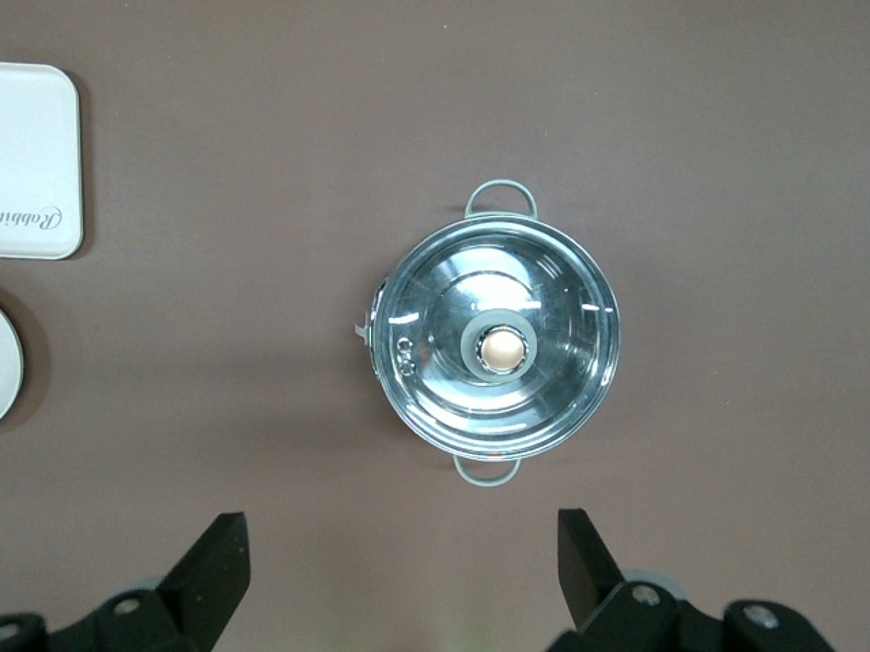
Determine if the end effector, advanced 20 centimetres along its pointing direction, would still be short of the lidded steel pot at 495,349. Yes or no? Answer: yes
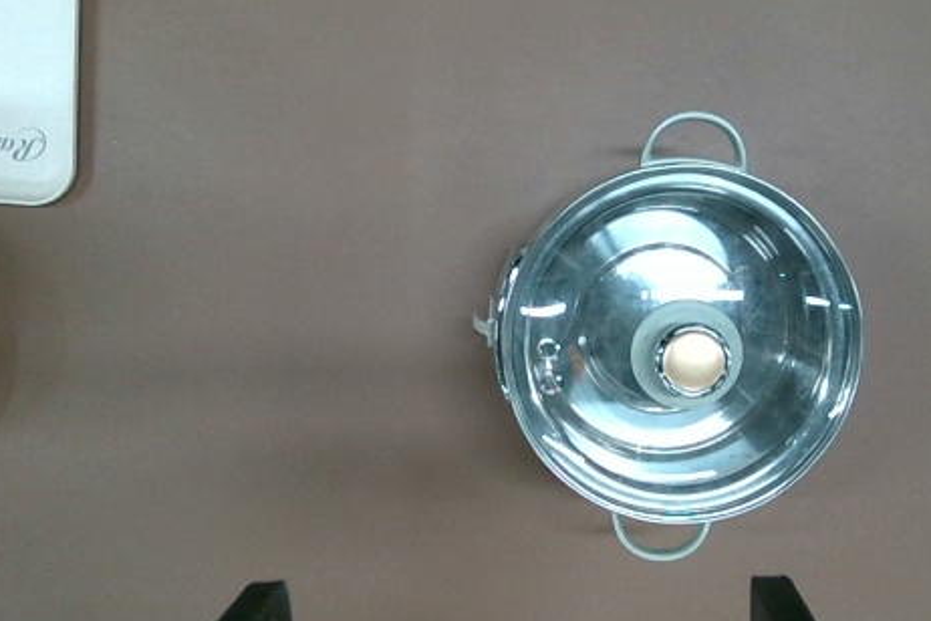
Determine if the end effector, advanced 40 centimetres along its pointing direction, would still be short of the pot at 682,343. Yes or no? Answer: no
